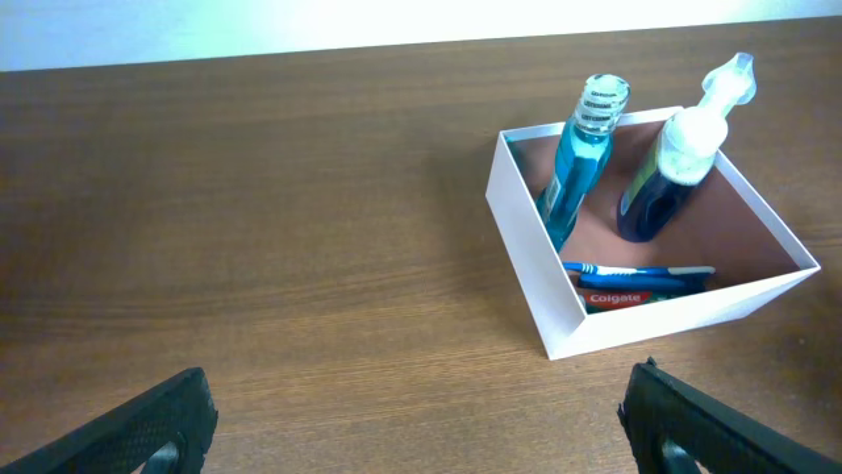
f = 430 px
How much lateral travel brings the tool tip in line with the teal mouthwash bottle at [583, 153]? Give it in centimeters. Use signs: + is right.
12.2
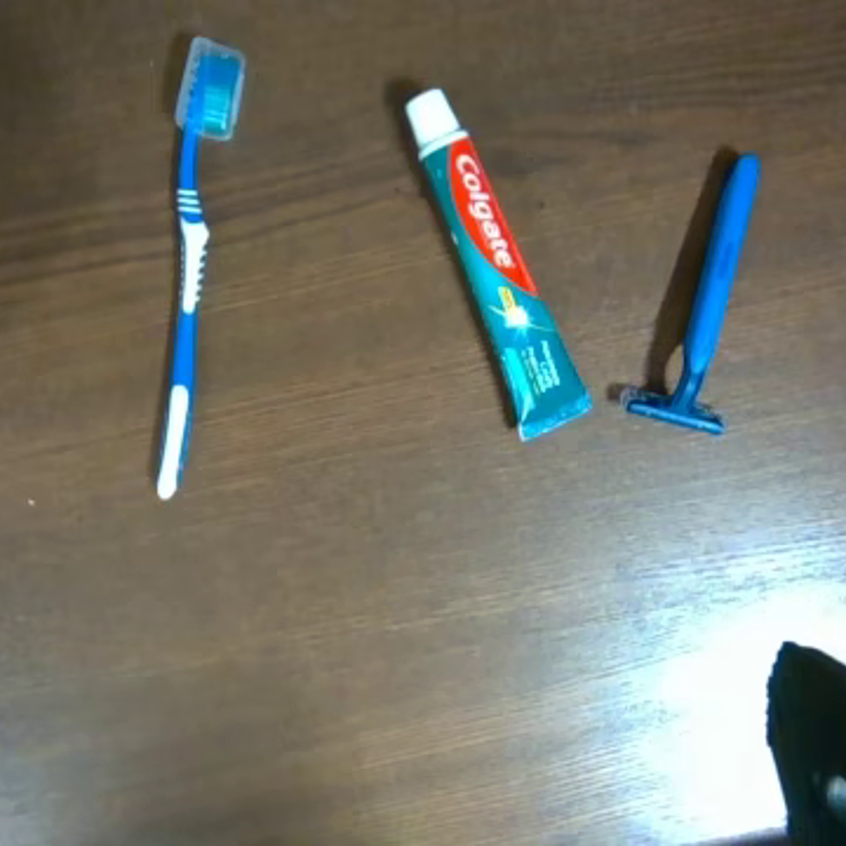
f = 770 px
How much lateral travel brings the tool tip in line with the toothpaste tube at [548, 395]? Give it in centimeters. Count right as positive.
8.3
